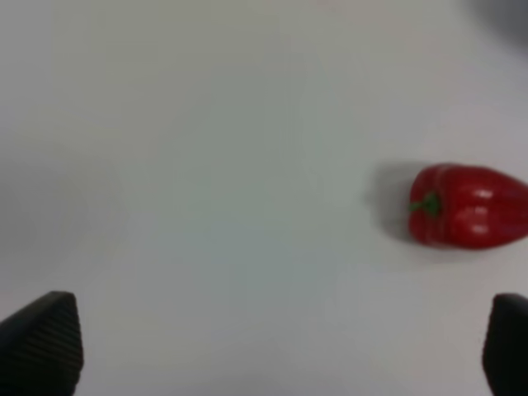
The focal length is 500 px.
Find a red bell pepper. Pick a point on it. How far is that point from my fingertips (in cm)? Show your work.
Where the fingertips would meet: at (282, 323), depth ≈ 12.4 cm
Red bell pepper: at (466, 207), depth ≈ 38.2 cm
Ahead = object depth − fingertip depth = 38.2 − 12.4 = 25.8 cm
Right of the fingertips ≈ 14.6 cm
Down from the fingertips ≈ -2.5 cm
Distance = √(ahead² + right² + down²) = √(25.8² + 14.6² + (-2.5)²) = 29.7 cm
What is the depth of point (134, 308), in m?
0.45
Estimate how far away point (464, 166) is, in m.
0.40
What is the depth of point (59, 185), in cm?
46.6
